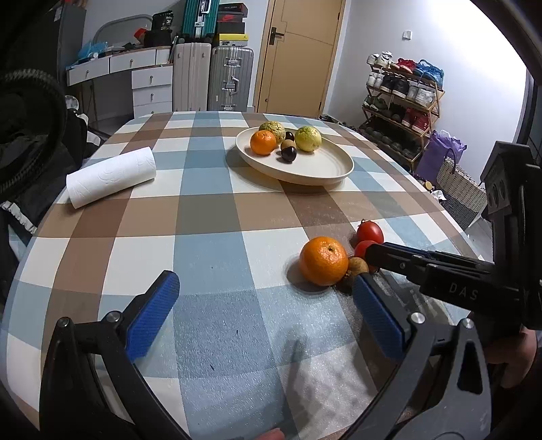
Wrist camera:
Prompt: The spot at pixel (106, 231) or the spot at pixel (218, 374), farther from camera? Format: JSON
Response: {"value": "spot at pixel (106, 231)"}

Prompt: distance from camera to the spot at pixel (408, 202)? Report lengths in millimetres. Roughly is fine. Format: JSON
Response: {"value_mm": 343}

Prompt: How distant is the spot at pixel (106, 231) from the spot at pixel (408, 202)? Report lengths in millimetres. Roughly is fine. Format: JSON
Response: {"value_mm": 495}

